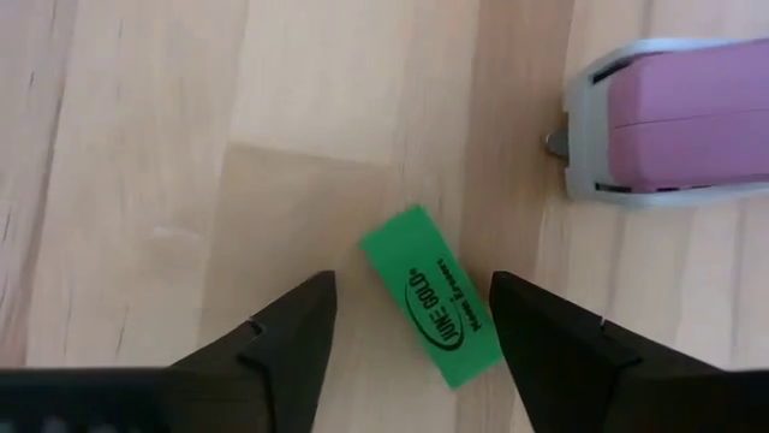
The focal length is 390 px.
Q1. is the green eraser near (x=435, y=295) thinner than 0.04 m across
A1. Yep

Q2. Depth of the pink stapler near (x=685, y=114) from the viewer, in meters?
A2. It's about 0.069 m away.

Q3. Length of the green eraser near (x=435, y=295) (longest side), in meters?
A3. It's about 0.047 m long.

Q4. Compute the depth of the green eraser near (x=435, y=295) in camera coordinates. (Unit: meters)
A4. Roughly 0.103 m from the viewpoint.

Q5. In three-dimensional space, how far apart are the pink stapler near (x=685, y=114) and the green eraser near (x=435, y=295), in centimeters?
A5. Roughly 6.6 cm.

